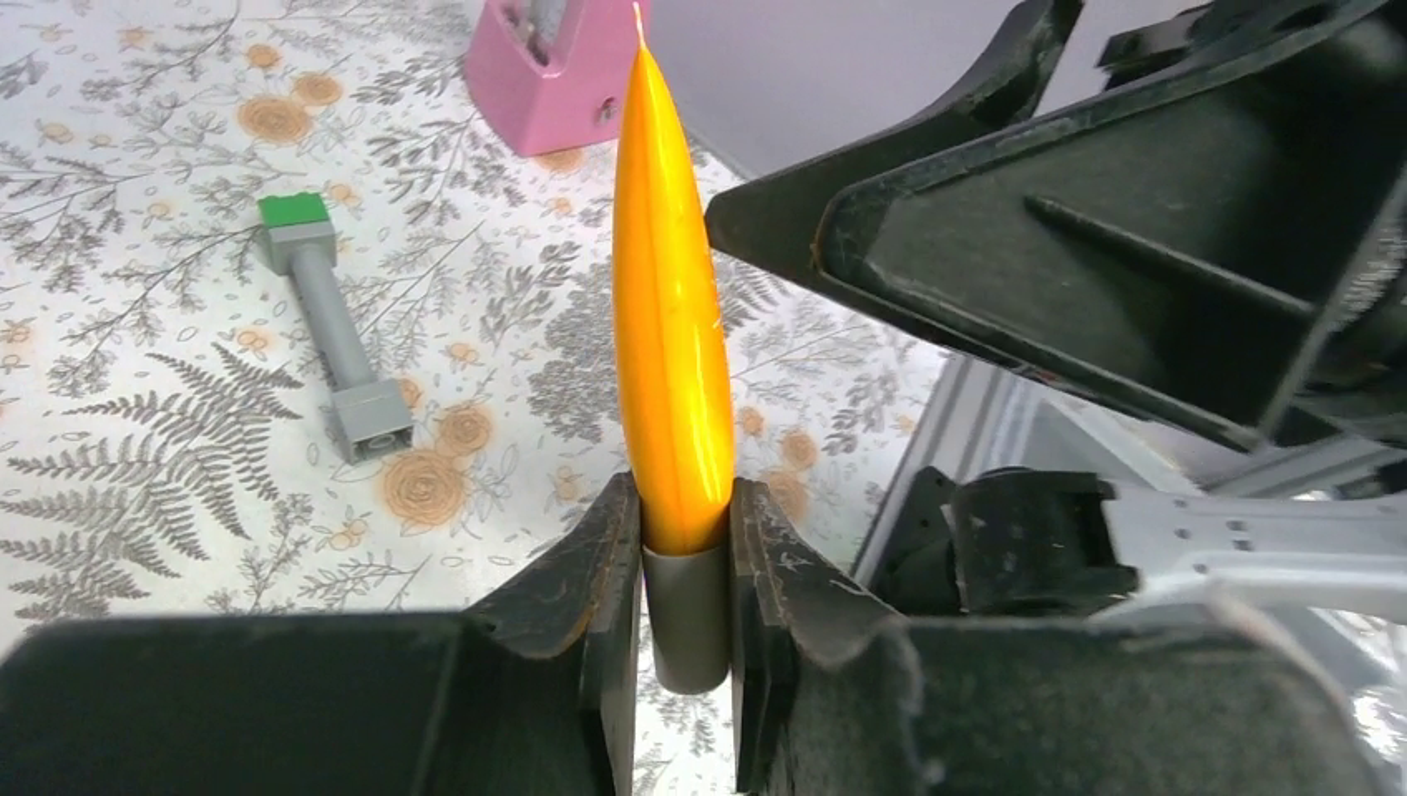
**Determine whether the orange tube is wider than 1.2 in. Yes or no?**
No.

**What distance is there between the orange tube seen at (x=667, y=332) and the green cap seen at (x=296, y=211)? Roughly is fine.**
It's about 14 in.

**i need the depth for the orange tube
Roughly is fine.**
That's 5 in.

